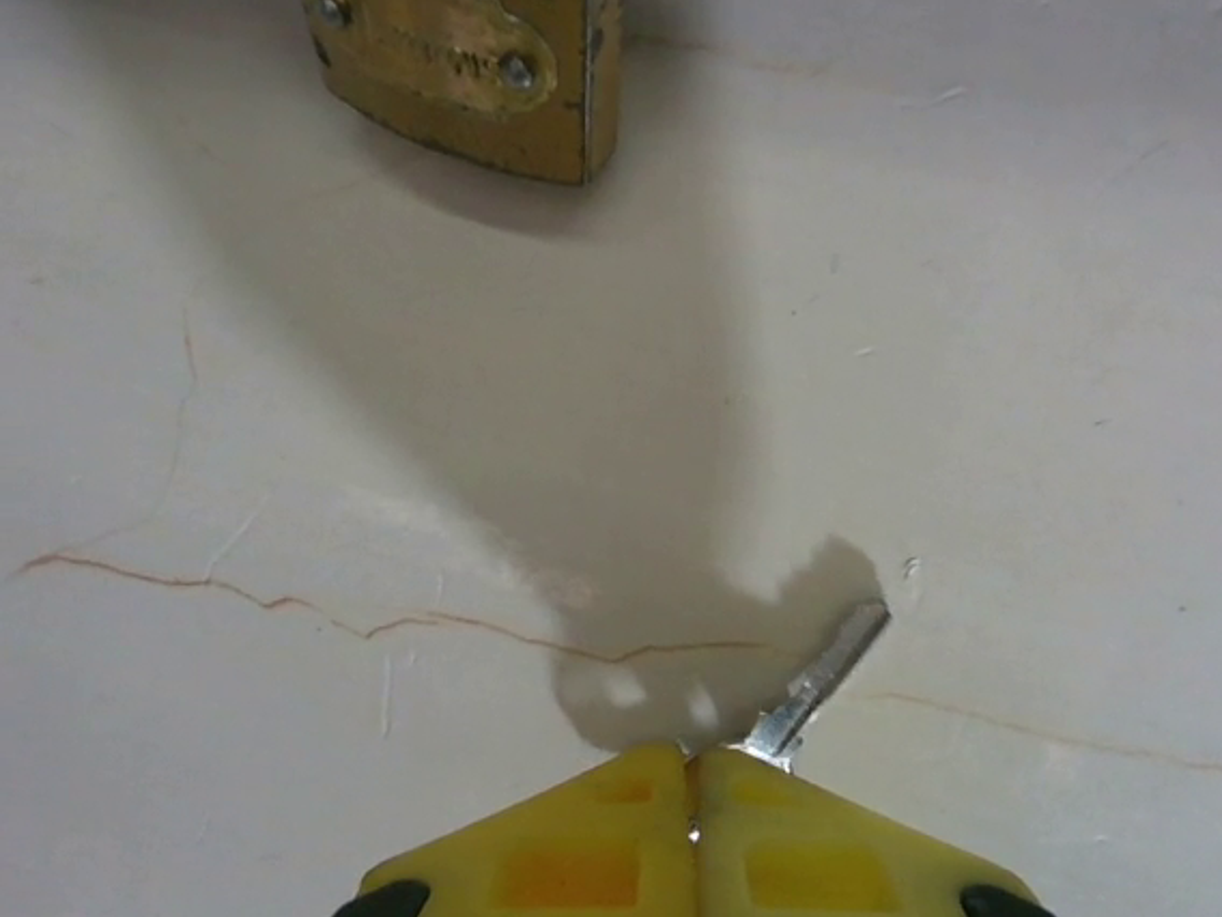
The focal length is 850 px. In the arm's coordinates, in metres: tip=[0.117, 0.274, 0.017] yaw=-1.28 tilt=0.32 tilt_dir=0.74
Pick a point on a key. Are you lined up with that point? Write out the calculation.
Key: at (814, 674)
Spot straight below the gripper: (703, 767)
Error right in the picture ≈ 0.013 m
Error up in the picture ≈ 0.013 m
Picture right, in the arm's axes = (cos(yaw), sin(yaw)) = (cos(-1.28), sin(-1.28)) = (0.287, -0.958)
Picture up, in the arm's axes = (-sin(yaw), cos(yaw)) = (0.958, 0.287)
Move = error right · picture right + error up · picture up = 0.013 · (0.287, -0.958) + 0.013 · (0.958, 0.287) = (0.016, -0.009) m
Goal = tip + move = (0.117, 0.274) + (0.016, -0.009) = (0.133, 0.265) m
Distance to move = √(0.016² + (-0.009)²) = 0.018 m
Lined up (within 0.02 m)? 0.018 < 0.02, so yes
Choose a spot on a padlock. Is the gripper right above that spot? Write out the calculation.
Padlock: at (463, 61)
Spot straight below the gripper: (703, 767)
Error right in the picture ≈ -0.019 m
Error up in the picture ≈ 0.073 m
Picture right, in the arm's axes = (cos(yaw), sin(yaw)) = (cos(-1.28), sin(-1.28)) = (0.287, -0.958)
Picture up, in the arm's axes = (-sin(yaw), cos(yaw)) = (0.958, 0.287)
Move = error right · picture right + error up · picture up = -0.019 · (0.287, -0.958) + 0.073 · (0.958, 0.287) = (0.064, 0.039) m
Goal = tip + move = (0.117, 0.274) + (0.064, 0.039) = (0.181, 0.313) m
Distance to move = √(0.064² + 0.039²) = 0.075 m
Lined up (within 0.02 m)? 0.075 ≥ 0.02, so no
